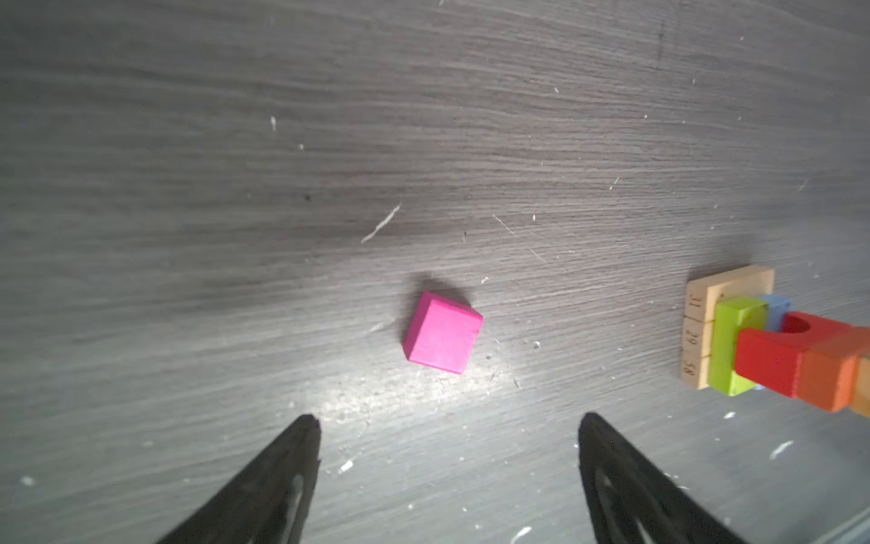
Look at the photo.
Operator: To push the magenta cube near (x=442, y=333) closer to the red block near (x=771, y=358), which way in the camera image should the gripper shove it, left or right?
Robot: right
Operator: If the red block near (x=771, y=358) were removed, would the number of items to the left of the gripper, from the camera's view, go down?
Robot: no
